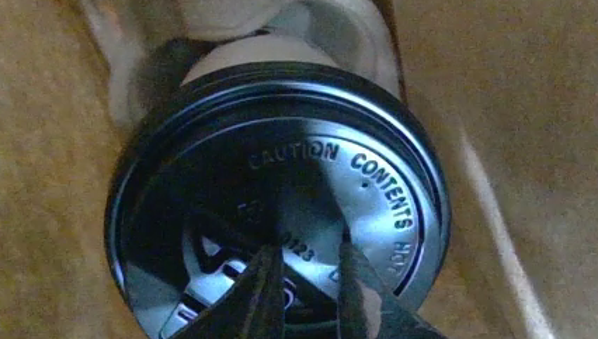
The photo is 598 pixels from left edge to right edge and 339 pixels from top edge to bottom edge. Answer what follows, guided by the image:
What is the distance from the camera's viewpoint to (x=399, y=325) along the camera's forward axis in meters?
0.091

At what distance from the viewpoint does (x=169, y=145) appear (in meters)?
0.153

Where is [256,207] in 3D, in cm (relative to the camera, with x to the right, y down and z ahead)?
(-1.1, 1.0, 15.8)

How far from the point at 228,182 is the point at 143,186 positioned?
22 millimetres

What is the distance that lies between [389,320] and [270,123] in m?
0.070

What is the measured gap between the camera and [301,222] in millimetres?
160

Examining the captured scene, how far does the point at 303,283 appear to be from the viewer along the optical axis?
0.163m

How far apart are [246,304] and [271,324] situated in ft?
0.042

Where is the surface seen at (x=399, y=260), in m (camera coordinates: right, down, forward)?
(0.027, 0.025, 0.164)

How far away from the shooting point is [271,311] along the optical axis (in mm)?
110

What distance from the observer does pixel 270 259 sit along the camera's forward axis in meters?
0.127

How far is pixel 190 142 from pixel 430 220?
66mm

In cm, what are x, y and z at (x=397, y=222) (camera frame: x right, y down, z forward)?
(2.6, 1.4, 16.1)

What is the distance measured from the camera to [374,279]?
11.4cm

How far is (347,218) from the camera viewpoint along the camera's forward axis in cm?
16.0

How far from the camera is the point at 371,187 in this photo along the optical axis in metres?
0.158
